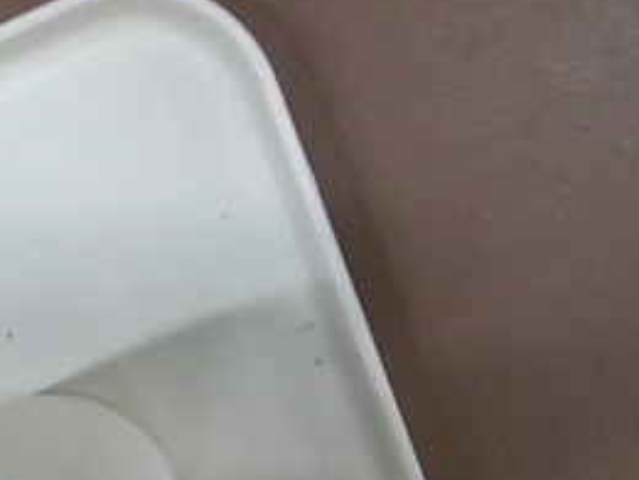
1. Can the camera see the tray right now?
Yes
